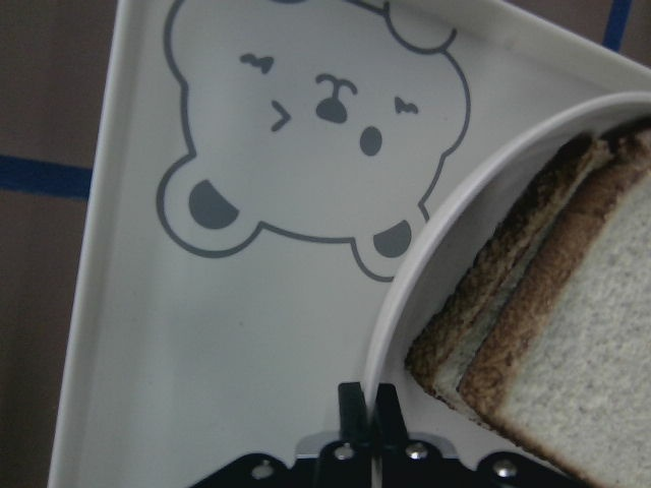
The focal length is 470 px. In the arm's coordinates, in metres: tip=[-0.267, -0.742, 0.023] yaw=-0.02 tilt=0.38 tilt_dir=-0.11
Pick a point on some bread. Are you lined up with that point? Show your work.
Bread: pixel (439, 356)
Spot straight below the gripper: (333, 382)
Offset right in the image: about 0.035 m
Offset up in the image: about 0.014 m
Image right, in the arm's axes = (cos(yaw), sin(yaw)) = (cos(-0.02), sin(-0.02)) = (1.000, -0.020)
Image up, in the arm's axes = (-sin(yaw), cos(yaw)) = (0.020, 1.000)
Move = offset right * image right + offset up * image up = 0.035 * (1.000, -0.020) + 0.014 * (0.020, 1.000) = (0.035, 0.013) m
Target = tip + move = (-0.267, -0.742) + (0.035, 0.013) = (-0.232, -0.729) m
Length of the move = sqrt(0.035^2 + 0.013^2) = 0.037 m
Lined up (within 0.02 m)? 0.037 >= 0.02, so no
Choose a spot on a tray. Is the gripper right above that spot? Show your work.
Tray: pixel (286, 139)
Spot straight below the gripper: (333, 382)
Offset right in the image: about -0.016 m
Offset up in the image: about 0.094 m
Image right, in the arm's axes = (cos(yaw), sin(yaw)) = (cos(-0.02), sin(-0.02)) = (1.000, -0.020)
Image up, in the arm's axes = (-sin(yaw), cos(yaw)) = (0.020, 1.000)
Move = offset right * image right + offset up * image up = -0.016 * (1.000, -0.020) + 0.094 * (0.020, 1.000) = (-0.014, 0.094) m
Target = tip + move = (-0.267, -0.742) + (-0.014, 0.094) = (-0.281, -0.648) m
Length of the move = sqrt((-0.014)^2 + 0.094^2) = 0.095 m
Lined up (within 0.02 m)? 0.095 >= 0.02, so no
